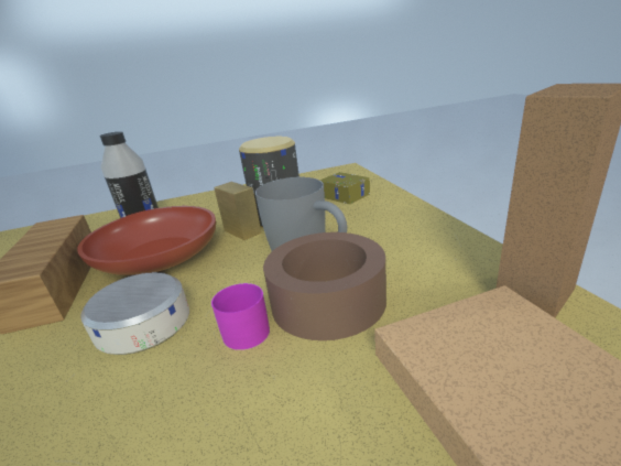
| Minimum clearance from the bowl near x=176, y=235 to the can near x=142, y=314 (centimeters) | 2.1 |
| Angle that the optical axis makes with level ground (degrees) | 25 |
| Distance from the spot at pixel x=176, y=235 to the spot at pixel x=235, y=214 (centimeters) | 9.2 |
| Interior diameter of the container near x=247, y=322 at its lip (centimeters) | 4.1 |
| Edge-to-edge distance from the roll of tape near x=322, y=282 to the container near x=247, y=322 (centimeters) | 0.6 |
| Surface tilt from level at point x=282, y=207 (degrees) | 89 |
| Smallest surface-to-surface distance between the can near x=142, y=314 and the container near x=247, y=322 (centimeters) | 4.0 |
